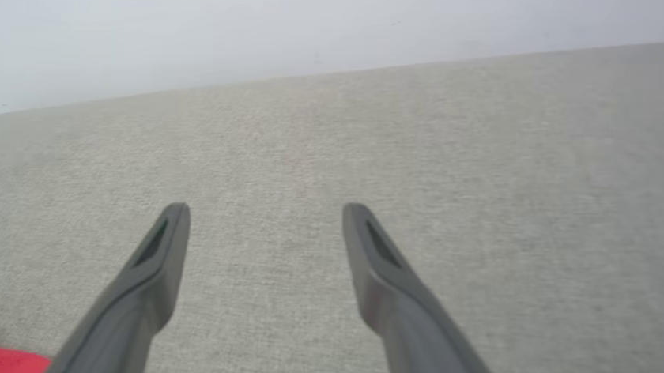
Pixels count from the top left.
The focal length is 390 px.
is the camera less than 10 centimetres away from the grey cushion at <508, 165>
no
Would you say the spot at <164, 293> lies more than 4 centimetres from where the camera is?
yes
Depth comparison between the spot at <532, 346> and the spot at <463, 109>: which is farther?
the spot at <463, 109>
